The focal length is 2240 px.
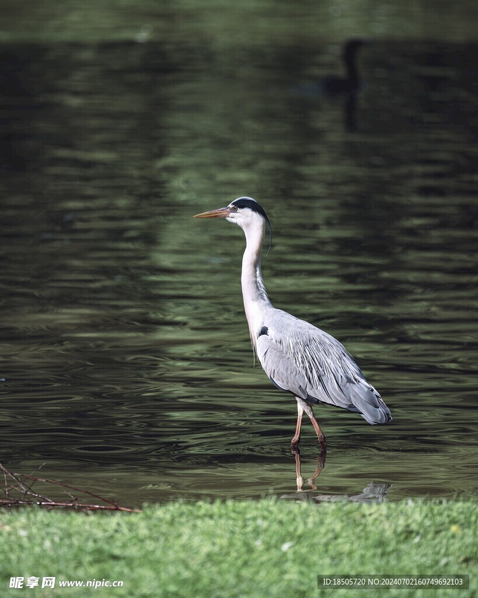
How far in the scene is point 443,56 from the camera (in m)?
77.3

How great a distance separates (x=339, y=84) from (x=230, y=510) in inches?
1945

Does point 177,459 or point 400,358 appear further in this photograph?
point 400,358

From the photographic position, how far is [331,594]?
10609mm

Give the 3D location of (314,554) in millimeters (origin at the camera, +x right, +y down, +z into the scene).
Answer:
(387, 1311, 11484)

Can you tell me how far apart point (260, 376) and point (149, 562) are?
33.6 ft

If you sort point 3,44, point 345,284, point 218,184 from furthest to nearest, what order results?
point 3,44 → point 218,184 → point 345,284

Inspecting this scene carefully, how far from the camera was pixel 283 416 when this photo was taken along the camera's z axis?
19281mm

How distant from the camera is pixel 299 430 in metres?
17.2

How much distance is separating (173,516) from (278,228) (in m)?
21.3

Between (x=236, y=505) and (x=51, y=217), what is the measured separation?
863 inches

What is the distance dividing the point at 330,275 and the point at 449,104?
108ft

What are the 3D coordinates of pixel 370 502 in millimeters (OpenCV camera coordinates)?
(865, 1333, 14656)

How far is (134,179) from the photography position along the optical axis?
40.9 metres

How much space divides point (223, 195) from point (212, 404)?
17931mm

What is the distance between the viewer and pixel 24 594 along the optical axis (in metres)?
10.5

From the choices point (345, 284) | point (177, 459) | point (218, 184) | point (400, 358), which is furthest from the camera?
point (218, 184)

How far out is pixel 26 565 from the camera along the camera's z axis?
1105 cm

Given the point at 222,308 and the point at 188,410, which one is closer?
the point at 188,410

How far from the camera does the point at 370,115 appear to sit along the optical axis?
57.6m

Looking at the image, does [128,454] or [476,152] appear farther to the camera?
[476,152]

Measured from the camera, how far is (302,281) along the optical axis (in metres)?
28.1

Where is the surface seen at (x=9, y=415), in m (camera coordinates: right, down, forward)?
(-1.92, 0.98, 18.73)
